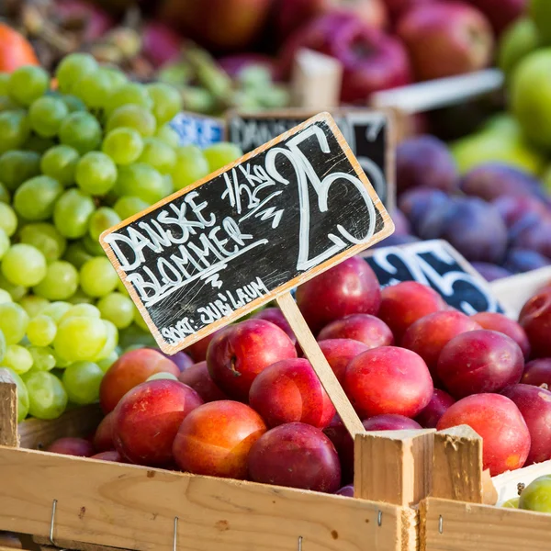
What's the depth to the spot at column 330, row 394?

roughly 18.8 inches

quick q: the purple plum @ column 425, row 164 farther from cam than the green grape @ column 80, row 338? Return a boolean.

true

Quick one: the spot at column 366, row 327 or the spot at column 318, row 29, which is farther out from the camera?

the spot at column 318, row 29

